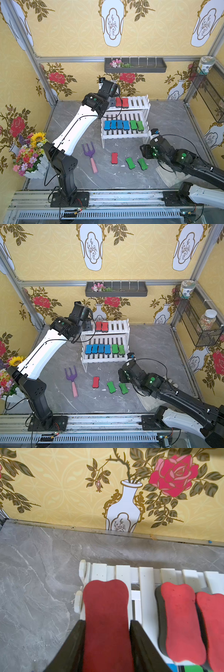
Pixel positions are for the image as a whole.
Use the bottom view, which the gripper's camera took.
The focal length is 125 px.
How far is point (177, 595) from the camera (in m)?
0.14
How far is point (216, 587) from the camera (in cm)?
16.6
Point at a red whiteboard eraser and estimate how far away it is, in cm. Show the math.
Location: (106, 603)
Edge pixels: (85, 625), (128, 625)
Apparent size = 128 - 85 = 43 px
True size ≈ 2.9 cm
Distance from the camera = focal length × true size / apparent size = 125 × 2.9 / 43 = 8.4 cm
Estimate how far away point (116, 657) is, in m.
0.07
